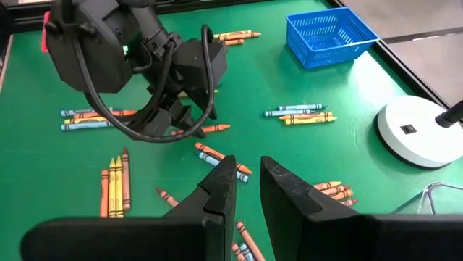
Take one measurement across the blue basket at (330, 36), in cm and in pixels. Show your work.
Physical size ≈ 16.2 cm
Edges: (287, 43), (372, 30)
Apparent size = √((372 - 287)² + (43 - 30)²) = 86 px
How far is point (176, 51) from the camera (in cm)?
27.4
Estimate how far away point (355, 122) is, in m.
0.402
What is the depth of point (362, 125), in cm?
39.9
